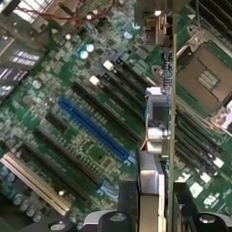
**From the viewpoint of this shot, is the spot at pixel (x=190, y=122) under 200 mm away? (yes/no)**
No.

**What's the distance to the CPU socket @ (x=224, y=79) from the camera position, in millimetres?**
365 mm.

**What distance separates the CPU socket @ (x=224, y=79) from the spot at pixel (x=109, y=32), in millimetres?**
128 mm.

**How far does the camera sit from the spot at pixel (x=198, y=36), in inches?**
14.1 in.

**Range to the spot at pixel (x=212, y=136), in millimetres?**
371 mm.

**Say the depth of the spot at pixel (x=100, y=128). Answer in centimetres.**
37.3 cm.

